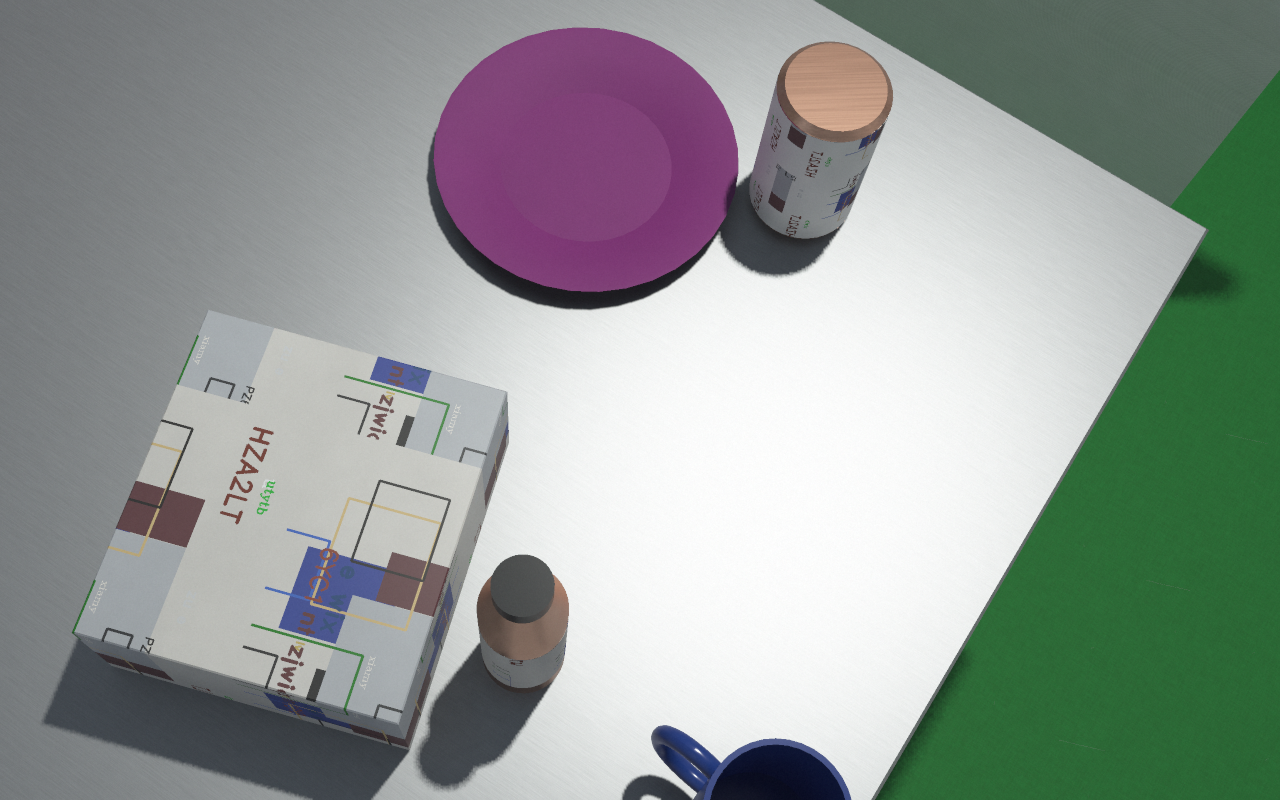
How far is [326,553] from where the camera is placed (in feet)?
2.504

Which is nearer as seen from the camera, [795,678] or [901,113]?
[795,678]

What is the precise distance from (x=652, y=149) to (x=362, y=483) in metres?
0.307

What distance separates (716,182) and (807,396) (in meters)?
0.147

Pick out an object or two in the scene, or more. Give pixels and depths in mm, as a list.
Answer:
- bottle (523, 624): 711 mm
- box (300, 529): 767 mm

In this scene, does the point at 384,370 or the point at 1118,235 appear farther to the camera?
the point at 1118,235

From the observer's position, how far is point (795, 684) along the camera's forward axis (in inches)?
32.85

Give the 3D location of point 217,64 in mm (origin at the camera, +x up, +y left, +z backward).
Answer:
(214, 270, -959)

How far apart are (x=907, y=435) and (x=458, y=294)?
0.283m

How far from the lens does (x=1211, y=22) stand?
130.5 centimetres

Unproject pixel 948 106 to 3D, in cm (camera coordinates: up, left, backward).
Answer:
(19.2, -20.2, -98.5)

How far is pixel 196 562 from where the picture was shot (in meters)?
0.757

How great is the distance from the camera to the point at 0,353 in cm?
87.5

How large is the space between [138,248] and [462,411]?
25.5 centimetres

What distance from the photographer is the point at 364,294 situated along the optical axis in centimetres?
90.5

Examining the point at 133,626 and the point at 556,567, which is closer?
the point at 133,626

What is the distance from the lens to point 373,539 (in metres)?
0.767

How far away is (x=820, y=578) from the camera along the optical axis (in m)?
0.858
